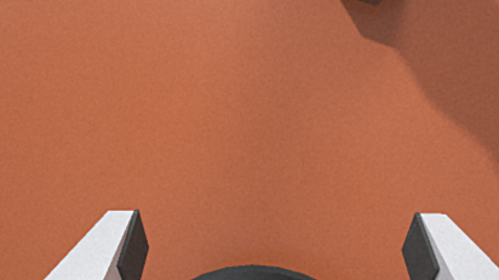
The surface at x=454, y=43 sideways from the fingers: how far in inches? Roughly is fine. Don't use digits. Answer: Right by four inches.
left or right of the gripper, the surface at x=299, y=118? Answer: Right.
How far is the surface at x=299, y=118 beyond where the jaws currently end, along the gripper axis in inches? Roughly is fine. Don't use digits. Answer: Four inches.
How far must the end effector move forward until its tips are level with the surface at x=454, y=43 in inches? Roughly is fine. Don't use digits. Answer: Five inches.
